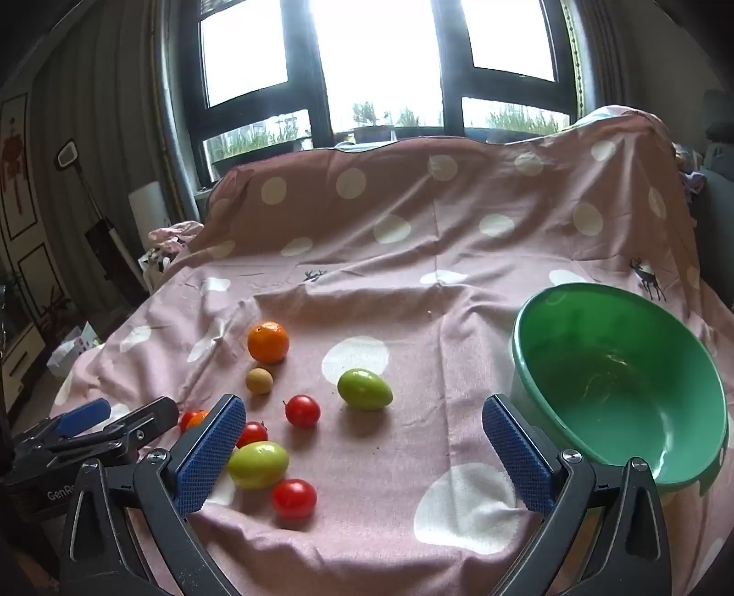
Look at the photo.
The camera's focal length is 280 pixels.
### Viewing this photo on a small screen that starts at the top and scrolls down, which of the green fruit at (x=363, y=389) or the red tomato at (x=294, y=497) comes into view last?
The red tomato

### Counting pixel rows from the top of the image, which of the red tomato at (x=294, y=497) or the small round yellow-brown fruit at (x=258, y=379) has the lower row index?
The small round yellow-brown fruit

